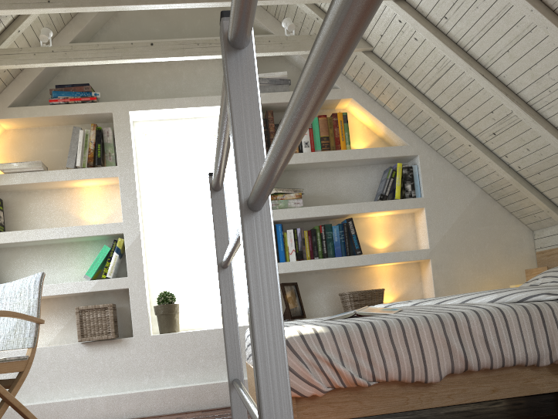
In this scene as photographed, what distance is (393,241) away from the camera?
4.36 meters

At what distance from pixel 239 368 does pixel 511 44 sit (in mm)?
2144

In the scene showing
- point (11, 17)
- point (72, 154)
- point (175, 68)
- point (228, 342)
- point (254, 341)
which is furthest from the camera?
point (175, 68)

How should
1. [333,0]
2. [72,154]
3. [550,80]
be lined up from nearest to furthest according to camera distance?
[333,0] → [550,80] → [72,154]

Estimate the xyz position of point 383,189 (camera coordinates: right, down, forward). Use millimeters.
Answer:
(651, -122, 4229)

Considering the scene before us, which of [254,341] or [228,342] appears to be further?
[228,342]

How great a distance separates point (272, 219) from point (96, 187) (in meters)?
3.68

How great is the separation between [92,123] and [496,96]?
2379mm

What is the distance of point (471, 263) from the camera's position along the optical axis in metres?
4.19

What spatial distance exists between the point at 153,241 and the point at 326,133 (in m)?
1.27

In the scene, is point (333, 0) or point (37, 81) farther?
point (37, 81)

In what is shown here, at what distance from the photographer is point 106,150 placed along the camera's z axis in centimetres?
406

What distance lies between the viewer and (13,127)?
4.17 m

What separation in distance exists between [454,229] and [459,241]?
0.08 meters

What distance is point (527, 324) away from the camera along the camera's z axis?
2.23 meters

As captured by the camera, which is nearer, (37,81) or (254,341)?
(254,341)

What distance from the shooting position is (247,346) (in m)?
3.28

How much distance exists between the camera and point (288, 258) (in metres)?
4.10

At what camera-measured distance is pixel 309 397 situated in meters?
2.17

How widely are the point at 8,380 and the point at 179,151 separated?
2088mm

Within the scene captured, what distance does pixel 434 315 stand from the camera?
7.30ft

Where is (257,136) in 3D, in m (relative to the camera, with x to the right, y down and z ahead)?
(-0.02, -0.07, 0.70)

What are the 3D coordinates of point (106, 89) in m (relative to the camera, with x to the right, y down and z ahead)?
(-1.06, -0.73, 4.30)
